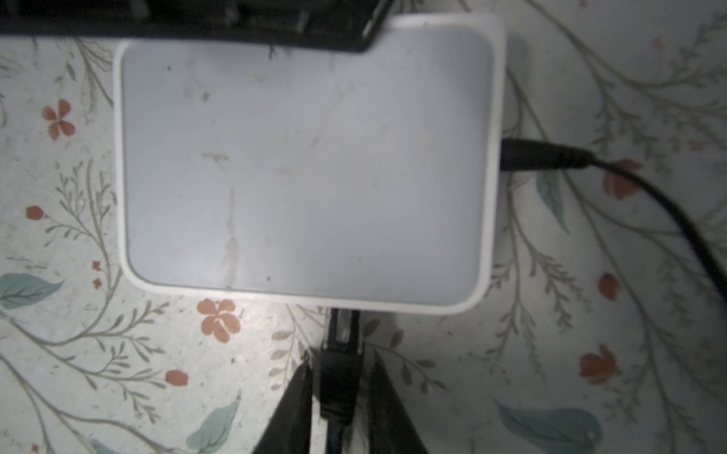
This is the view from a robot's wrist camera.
The spot at pixel x=524, y=235 lies at roughly 92 mm from the camera.
The spot at pixel x=276, y=430 lies at roughly 59 mm from the camera.
The spot at pixel x=49, y=318 lies at roughly 99 mm from the camera.
